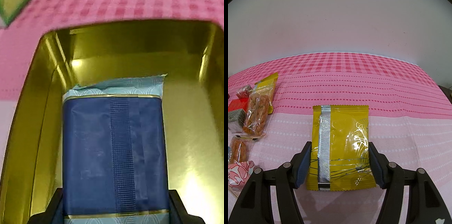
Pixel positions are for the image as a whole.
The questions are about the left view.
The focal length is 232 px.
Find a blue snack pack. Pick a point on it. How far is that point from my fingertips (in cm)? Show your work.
Where the fingertips would meet: at (114, 193), depth ≈ 13.1 cm
Blue snack pack: at (115, 150), depth ≈ 10.8 cm
Forward = object depth - fingertip depth = 10.8 - 13.1 = -2.3 cm
Right of the fingertips ≈ 0.0 cm
Down from the fingertips ≈ -2.7 cm
Total distance = √(forward² + right² + down²) = √((-2.3)² + 0.0² + (-2.7)²) = 3.5 cm
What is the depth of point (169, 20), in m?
0.190
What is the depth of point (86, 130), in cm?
11.1
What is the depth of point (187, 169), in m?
0.173
